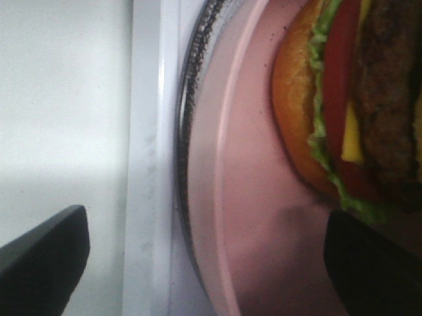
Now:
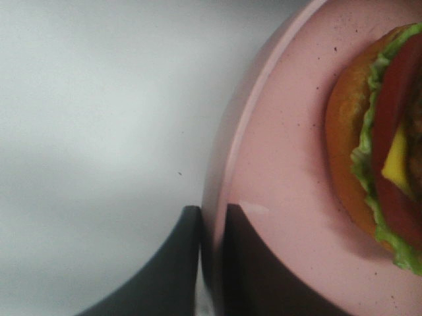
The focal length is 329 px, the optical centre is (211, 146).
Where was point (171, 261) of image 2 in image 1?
on the gripper
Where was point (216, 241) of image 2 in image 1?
moved
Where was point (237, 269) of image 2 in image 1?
on the gripper
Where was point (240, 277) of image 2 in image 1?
on the gripper
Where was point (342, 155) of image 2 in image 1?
moved
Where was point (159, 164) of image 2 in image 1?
out of view
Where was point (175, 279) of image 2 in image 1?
on the gripper
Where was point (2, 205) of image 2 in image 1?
out of view
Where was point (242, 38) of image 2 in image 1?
out of view
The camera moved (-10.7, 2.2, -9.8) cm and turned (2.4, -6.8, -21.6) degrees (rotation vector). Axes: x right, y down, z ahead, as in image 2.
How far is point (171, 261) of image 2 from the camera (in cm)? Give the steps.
Match in image 1: it moves with the camera, so can't triangulate
Estimated depth ≈ 8.1 cm
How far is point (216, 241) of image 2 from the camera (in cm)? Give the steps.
Match in image 1: it moved, so can't triangulate
Estimated depth ≈ 9.6 cm
